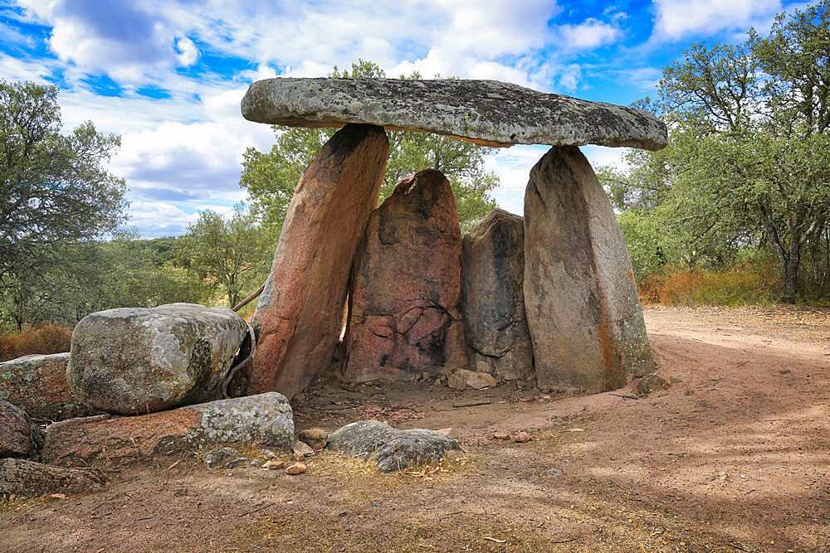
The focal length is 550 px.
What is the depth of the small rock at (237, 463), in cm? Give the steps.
Edge pixels: (224, 467), (250, 459)
Physical span ≈ 17.9 cm
Apparent span = √((250 − 224)² + (467 − 459)²) = 27 px
Depth = focal length × physical span ÷ apparent span = 550 × 17.9 ÷ 27 = 364.6 cm
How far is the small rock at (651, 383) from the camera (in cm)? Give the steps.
Edge pixels: (636, 389), (668, 380)
Physical span ≈ 33.9 cm
Apparent span = √((668 − 636)² + (389 − 380)²) = 33 px
Depth = focal length × physical span ÷ apparent span = 550 × 33.9 ÷ 33 = 565.0 cm
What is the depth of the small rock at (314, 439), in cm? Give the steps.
Edge pixels: (298, 437), (327, 437)
Physical span ≈ 23.1 cm
Apparent span = 327 − 298 = 29 px
Depth = focal length × physical span ÷ apparent span = 550 × 23.1 ÷ 29 = 438.1 cm
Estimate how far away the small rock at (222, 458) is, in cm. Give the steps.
Edge pixels: (205, 463), (236, 449)
Physical span ≈ 23.1 cm
Apparent span = √((236 − 205)² + (463 − 449)²) = 34 px
Depth = focal length × physical span ÷ apparent span = 550 × 23.1 ÷ 34 = 373.7 cm
